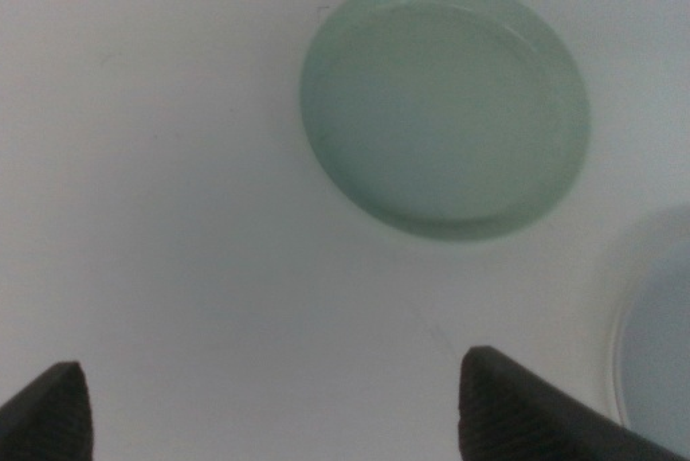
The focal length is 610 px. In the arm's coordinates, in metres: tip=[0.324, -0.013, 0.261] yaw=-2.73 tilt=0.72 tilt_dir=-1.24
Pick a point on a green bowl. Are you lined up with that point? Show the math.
Green bowl: pixel (445, 114)
Spot straight below the gripper: (252, 432)
Error right in the picture ≈ 0.134 m
Error up in the picture ≈ 0.195 m
Picture right, in the arm's axes = (cos(yaw), sin(yaw)) = (cos(-2.73), sin(-2.73)) = (-0.916, -0.400)
Picture up, in the arm's axes = (-sin(yaw), cos(yaw)) = (0.400, -0.916)
Move = error right · picture right + error up · picture up = 0.134 · (-0.916, -0.400) + 0.195 · (0.400, -0.916) = (-0.045, -0.232) m
Goal = tip + move = (0.324, -0.013) + (-0.045, -0.232) = (0.279, -0.245) m
Distance to move = √((-0.045)² + (-0.232)²) = 0.236 m
Lined up (within 0.02 m)? 0.236 ≥ 0.02, so no
